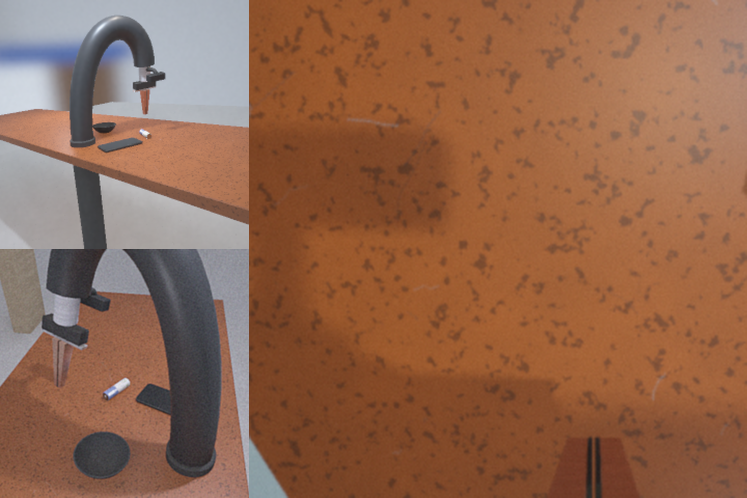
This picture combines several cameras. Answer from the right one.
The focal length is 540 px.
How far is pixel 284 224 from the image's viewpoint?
238 mm

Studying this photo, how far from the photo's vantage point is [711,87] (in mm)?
178

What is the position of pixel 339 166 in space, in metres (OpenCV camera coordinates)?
(-0.060, -0.032, 0.224)

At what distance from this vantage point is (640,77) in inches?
7.22

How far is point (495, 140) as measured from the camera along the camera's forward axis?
0.204 meters

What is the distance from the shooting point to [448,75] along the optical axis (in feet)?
0.662

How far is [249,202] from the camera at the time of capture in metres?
0.239

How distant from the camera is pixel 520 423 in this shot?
237mm

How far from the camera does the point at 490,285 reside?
222mm

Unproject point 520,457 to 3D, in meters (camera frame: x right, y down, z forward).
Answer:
(0.011, 0.092, 0.242)

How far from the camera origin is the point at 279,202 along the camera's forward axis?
0.773 feet
